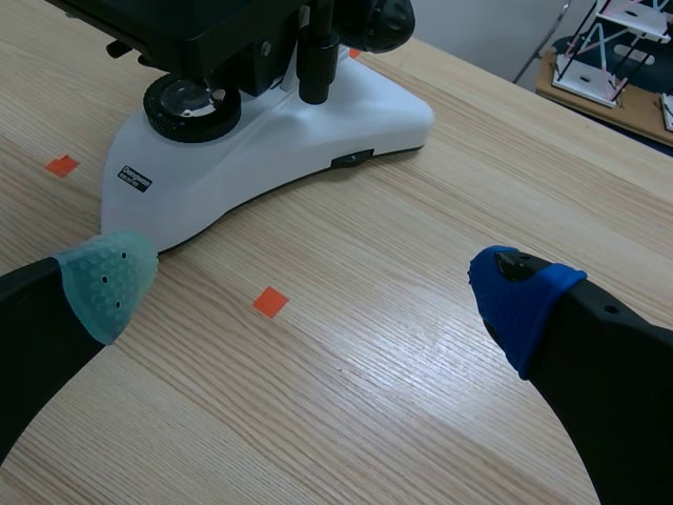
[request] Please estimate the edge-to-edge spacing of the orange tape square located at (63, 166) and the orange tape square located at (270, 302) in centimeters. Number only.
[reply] 19.4
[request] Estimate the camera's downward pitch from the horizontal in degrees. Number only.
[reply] 59
